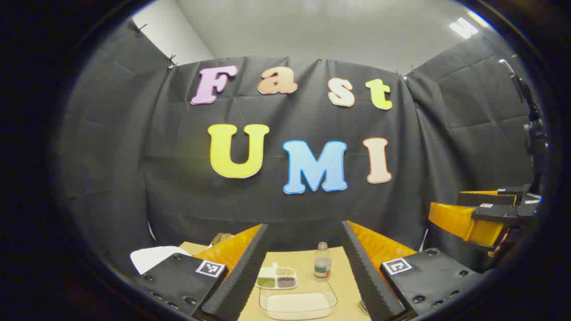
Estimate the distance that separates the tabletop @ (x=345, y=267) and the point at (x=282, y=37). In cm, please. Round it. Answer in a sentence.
The tabletop @ (x=345, y=267) and the point at (x=282, y=37) sit about 279 cm from each other.

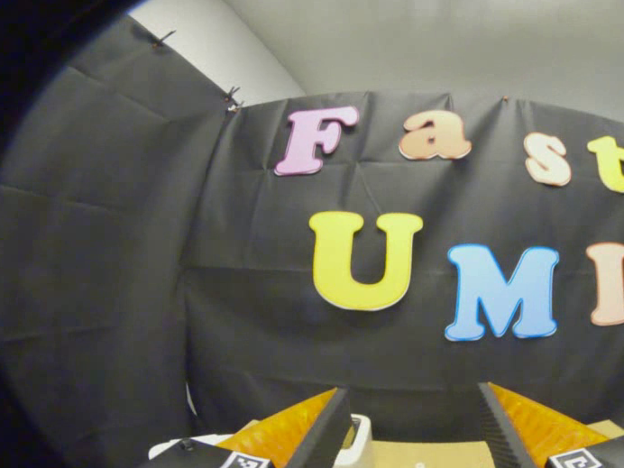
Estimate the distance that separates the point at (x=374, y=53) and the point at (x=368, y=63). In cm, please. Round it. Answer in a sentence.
The point at (x=374, y=53) and the point at (x=368, y=63) sit about 13 cm from each other.

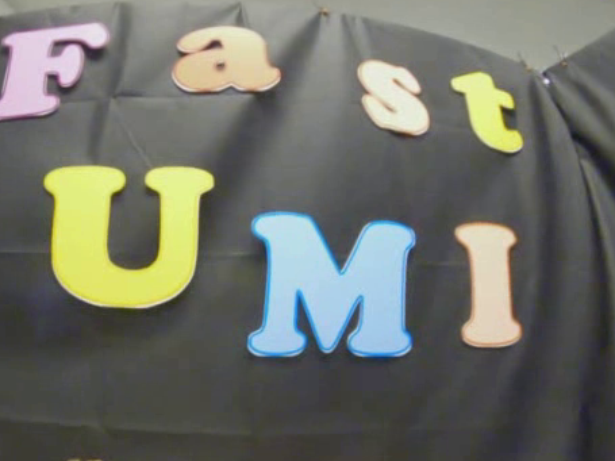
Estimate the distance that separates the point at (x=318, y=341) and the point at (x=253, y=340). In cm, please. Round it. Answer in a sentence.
The point at (x=318, y=341) and the point at (x=253, y=340) sit about 14 cm from each other.

